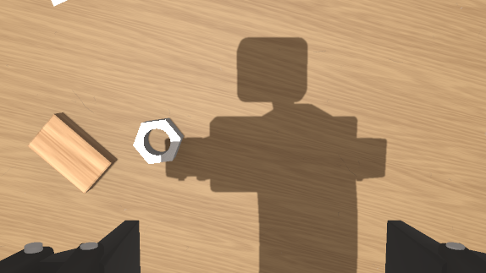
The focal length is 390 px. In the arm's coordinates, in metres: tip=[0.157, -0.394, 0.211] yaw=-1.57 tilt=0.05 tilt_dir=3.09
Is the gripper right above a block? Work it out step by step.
Block: at (72, 152)
Where the gripper would land: (248, 159)
Gap right in the image ≈ -0.135 m
Gap up in the image ≈ 0.008 m
Image right, in the arm's axes = (cos(yaw), sin(yaw)) = (cos(-1.57), sin(-1.57)) = (0.001, -1.000)
Image up, in the arm's axes = (-sin(yaw), cos(yaw)) = (1.000, 0.001)
Move = gap right × image right + gap up × image up = -0.135 × (0.001, -1.000) + 0.008 × (1.000, 0.001) = (0.008, 0.135) m
Goal = tip + move = (0.157, -0.394) + (0.008, 0.135) = (0.165, -0.259) m
Length of the move = √(0.008² + 0.135²) = 0.135 m
Lined up (within 0.02 m)? 0.135 ≥ 0.02, so no
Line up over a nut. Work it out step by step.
Nut: at (148, 149)
Where the gripper would land: (248, 159)
Gap right in the image ≈ -0.078 m
Gap up in the image ≈ 0.010 m
Image right, in the arm's axes = (cos(yaw), sin(yaw)) = (cos(-1.57), sin(-1.57)) = (0.001, -1.000)
Image up, in the arm's axes = (-sin(yaw), cos(yaw)) = (1.000, 0.001)
Move = gap right × image right + gap up × image up = -0.078 × (0.001, -1.000) + 0.010 × (1.000, 0.001) = (0.010, 0.078) m
Goal = tip + move = (0.157, -0.394) + (0.010, 0.078) = (0.167, -0.316) m
Length of the move = √(0.010² + 0.078²) = 0.079 m
Lined up before moving (within 0.02 m)? 0.079 ≥ 0.02, so no
